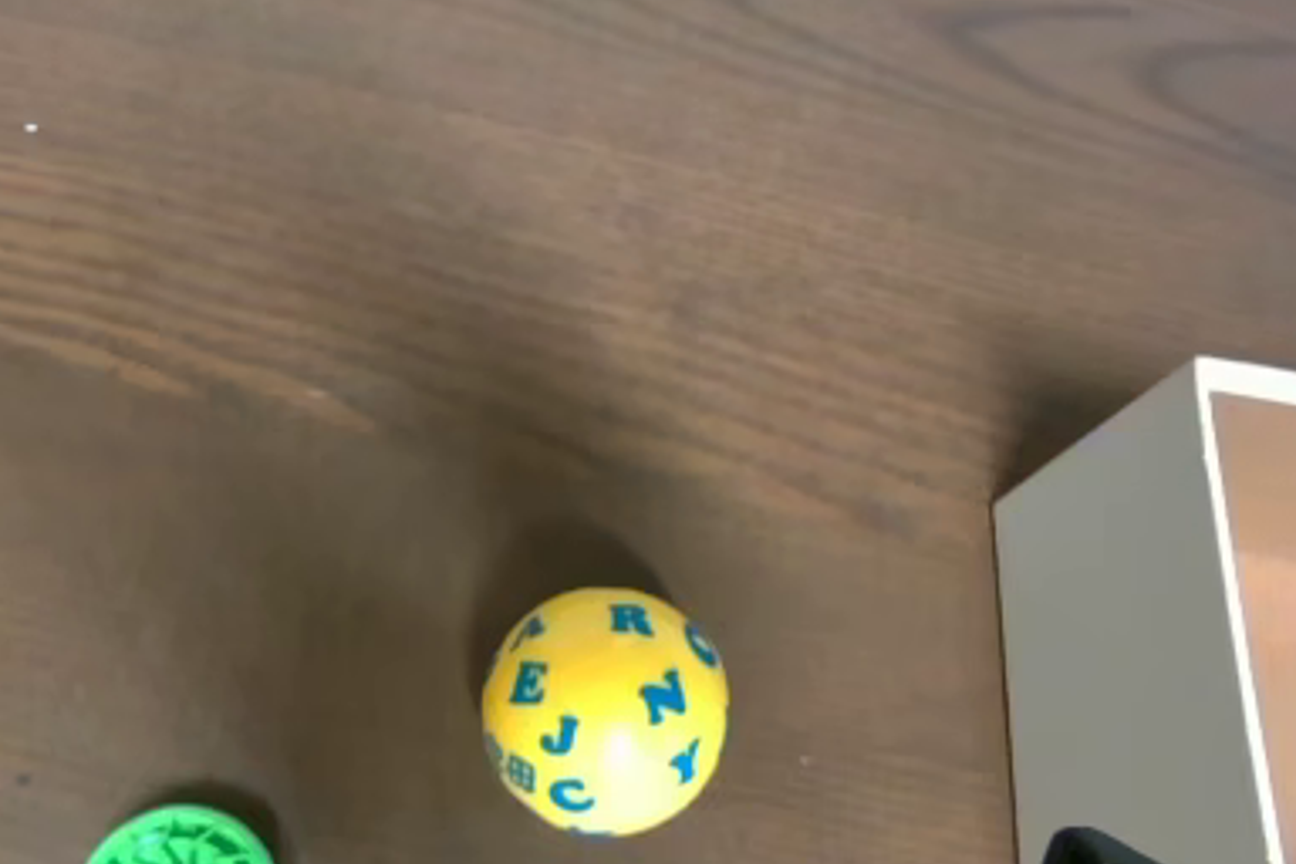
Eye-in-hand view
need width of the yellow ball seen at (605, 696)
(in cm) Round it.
6

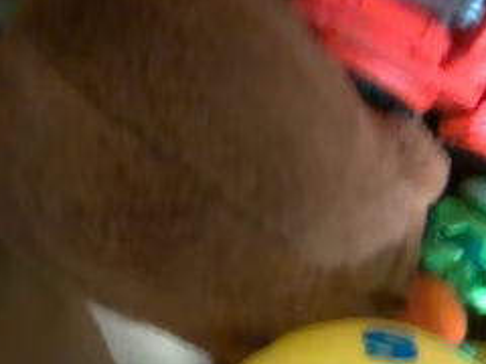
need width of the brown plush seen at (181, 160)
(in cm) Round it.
6

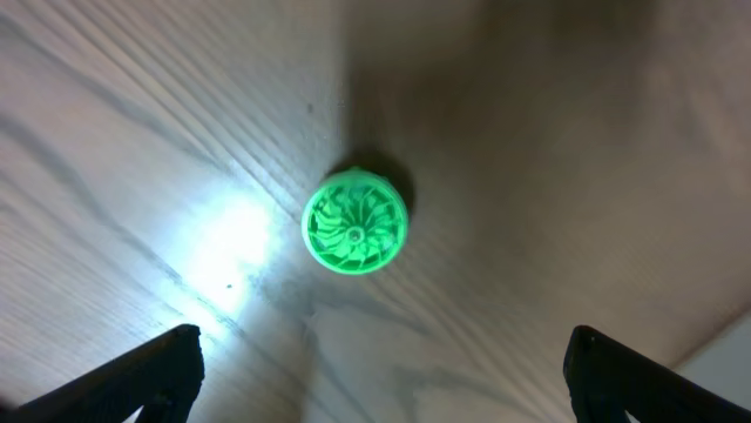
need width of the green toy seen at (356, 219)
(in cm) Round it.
5

